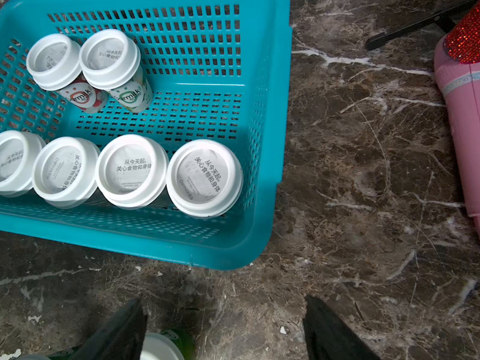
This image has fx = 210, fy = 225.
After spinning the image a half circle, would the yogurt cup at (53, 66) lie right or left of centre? right
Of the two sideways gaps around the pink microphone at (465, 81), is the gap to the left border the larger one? yes
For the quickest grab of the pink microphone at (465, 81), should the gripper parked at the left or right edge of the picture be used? right
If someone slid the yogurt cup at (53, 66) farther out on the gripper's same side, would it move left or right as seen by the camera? left
